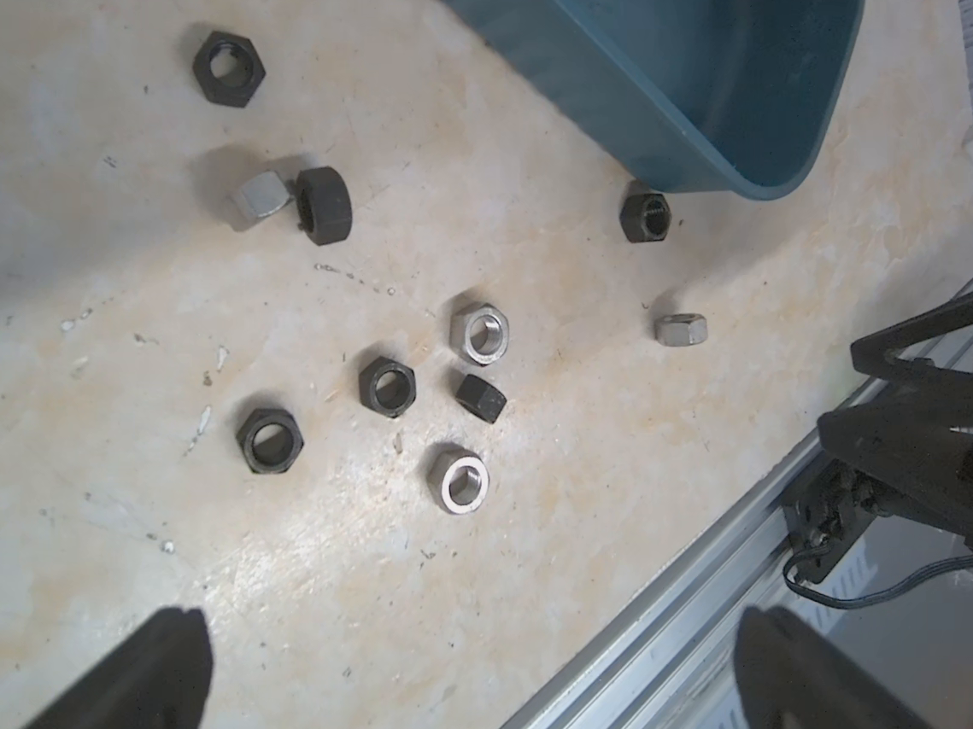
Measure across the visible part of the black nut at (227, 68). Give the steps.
Real size ≈ 2.4 cm
Opposite edges: (208, 99), (248, 38)
Size in pixels = √((248 - 208)² + (99 - 38)²) = 73 px
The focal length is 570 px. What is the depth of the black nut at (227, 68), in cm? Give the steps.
Depth = focal length · real size / size in pixels = 570 · 2.4 / 73 = 18.7 cm
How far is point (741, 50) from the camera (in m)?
0.317
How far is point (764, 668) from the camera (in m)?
0.084
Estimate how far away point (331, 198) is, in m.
0.204
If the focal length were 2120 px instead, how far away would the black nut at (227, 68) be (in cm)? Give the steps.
Depth = focal length · real size / size in pixels = 2120 · 2.4 / 73 = 69.7 cm
